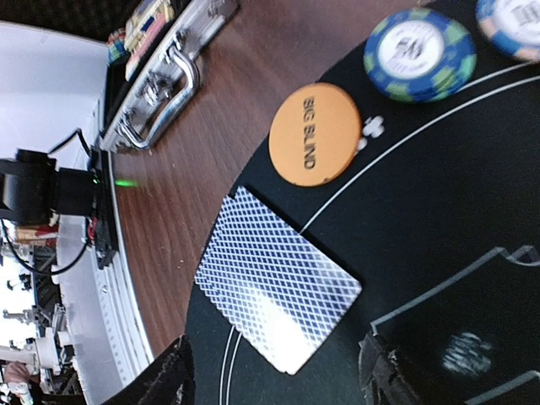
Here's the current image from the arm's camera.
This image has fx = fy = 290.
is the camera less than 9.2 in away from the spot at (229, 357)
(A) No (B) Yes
(B)

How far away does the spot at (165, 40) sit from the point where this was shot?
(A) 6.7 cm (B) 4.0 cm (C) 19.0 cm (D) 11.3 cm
(C)

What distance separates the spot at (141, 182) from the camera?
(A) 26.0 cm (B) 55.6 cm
(A)

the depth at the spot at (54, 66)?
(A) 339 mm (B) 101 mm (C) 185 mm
(A)

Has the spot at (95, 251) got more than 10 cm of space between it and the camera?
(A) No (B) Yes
(B)

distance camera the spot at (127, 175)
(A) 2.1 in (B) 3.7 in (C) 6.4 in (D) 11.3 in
(D)

